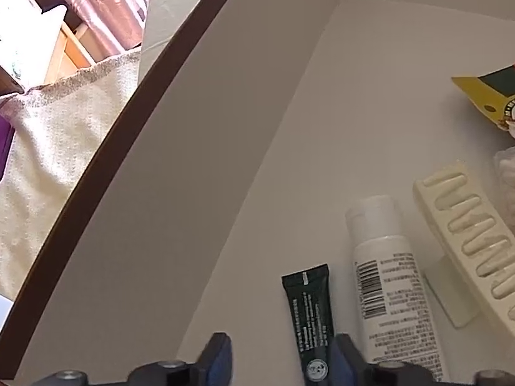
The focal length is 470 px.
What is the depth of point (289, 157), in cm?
27.9
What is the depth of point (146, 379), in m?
0.093
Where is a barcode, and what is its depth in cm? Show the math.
Position in the image: (370, 285)
Endpoints: (366, 262), (375, 316)
Size in pixels = sqrt((375 - 366)**2 + (316 - 262)**2) = 55 px
Real size ~ 2.5 cm
Distance = focal length * real size / size in pixels = 470 * 2.5 / 55 = 21.4 cm
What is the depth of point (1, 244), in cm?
68.5
